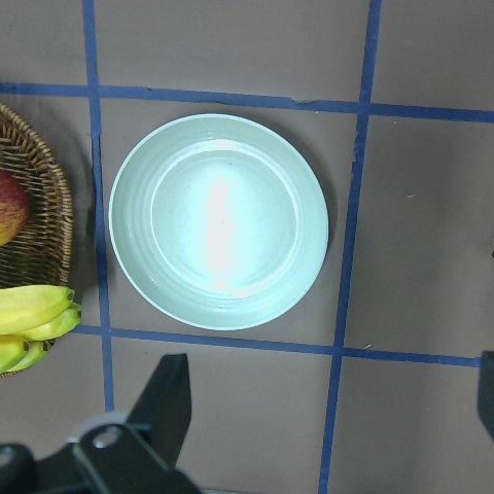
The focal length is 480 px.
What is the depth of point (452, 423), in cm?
50.4
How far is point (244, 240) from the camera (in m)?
0.45
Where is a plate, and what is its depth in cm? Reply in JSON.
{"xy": [220, 228], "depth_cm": 44.6}
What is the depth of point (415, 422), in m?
0.51
